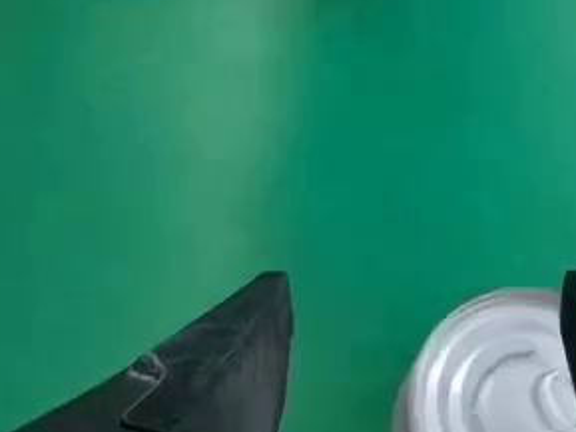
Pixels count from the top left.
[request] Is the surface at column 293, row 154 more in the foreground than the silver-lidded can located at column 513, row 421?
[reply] nope
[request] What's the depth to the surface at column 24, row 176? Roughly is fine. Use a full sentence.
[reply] The camera is separated from the surface at column 24, row 176 by 12 inches.
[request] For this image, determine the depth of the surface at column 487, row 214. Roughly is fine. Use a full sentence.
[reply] Along the camera's viewing axis, the surface at column 487, row 214 is 13 inches out.
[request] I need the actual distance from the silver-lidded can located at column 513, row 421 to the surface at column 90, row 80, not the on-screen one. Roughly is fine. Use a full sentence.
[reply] The Euclidean distance from the silver-lidded can located at column 513, row 421 to the surface at column 90, row 80 measures 10 inches.
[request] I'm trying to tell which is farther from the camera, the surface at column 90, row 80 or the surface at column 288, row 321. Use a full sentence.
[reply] Between the surface at column 288, row 321 and the surface at column 90, row 80, the one that lies farther from the camera is the surface at column 90, row 80.
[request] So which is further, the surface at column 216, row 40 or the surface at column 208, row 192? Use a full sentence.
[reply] Of the surface at column 216, row 40 and the surface at column 208, row 192, the one sitting further away is the surface at column 216, row 40.
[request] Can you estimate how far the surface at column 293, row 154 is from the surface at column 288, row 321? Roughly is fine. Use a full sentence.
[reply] distance from the surface at column 288, row 321 to the surface at column 293, row 154 is roughly 9 inches
